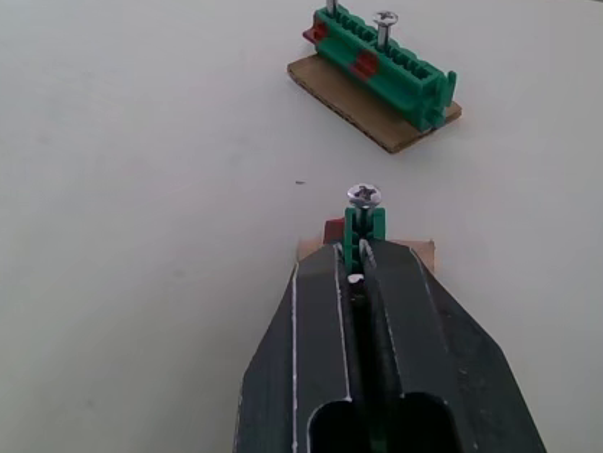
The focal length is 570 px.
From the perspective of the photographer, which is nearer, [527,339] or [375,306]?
[375,306]

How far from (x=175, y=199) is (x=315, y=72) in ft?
0.187

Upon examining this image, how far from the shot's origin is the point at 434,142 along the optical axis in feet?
0.469

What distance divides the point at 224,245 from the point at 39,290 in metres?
0.037

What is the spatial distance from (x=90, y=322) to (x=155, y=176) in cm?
3.8

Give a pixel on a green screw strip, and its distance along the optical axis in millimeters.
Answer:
(355,234), 108 millimeters

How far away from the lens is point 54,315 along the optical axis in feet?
0.353

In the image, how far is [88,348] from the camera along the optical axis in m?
0.104

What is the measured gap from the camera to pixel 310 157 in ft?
0.449

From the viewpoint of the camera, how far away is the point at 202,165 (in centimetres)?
13.3

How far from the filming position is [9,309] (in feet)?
0.354

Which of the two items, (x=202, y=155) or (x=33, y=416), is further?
(x=202, y=155)

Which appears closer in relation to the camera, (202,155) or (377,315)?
(377,315)

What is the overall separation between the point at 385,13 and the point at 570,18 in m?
0.078

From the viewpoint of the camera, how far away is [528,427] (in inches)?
2.38

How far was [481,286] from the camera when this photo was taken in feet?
0.373

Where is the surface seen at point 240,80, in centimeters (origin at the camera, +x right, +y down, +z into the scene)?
(-1.7, -4.0, 15.3)

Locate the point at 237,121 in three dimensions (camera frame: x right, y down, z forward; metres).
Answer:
(-0.016, -0.026, 0.143)
